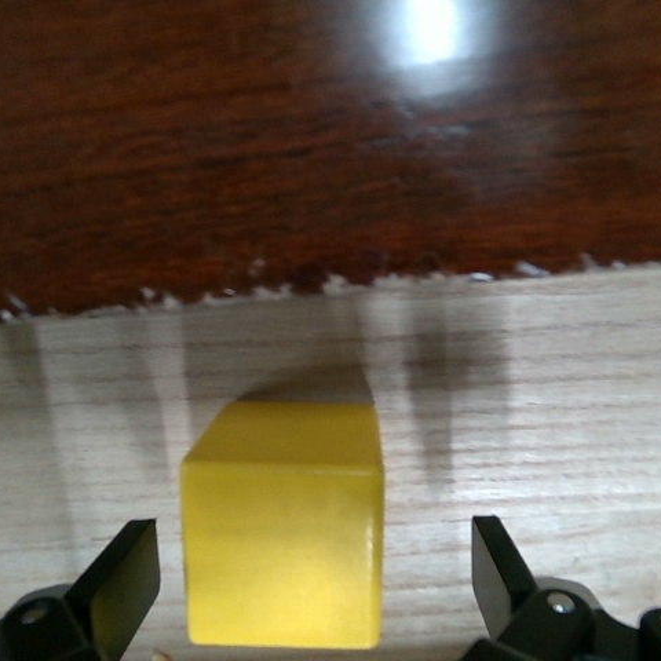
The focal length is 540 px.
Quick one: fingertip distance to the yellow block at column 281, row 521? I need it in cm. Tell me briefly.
Roughly 4.1cm.
